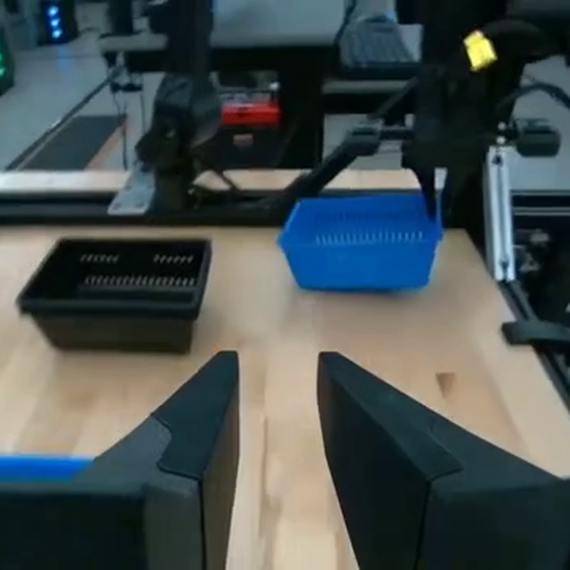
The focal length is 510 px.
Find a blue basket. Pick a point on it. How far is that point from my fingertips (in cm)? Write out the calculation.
Where the fingertips would meet: at (274, 380), depth ≈ 11.0 cm
Blue basket: at (358, 243), depth ≈ 48.3 cm
Forward = object depth − fingertip depth = 48.3 − 11.0 = 37.3 cm
Right of the fingertips ≈ 11.3 cm
Down from the fingertips ≈ -6.4 cm
Distance = √(forward² + right² + down²) = √(37.3² + 11.3² + (-6.4)²) = 39.5 cm
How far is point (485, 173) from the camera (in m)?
0.566
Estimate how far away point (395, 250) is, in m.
0.479
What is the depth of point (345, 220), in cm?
59.2
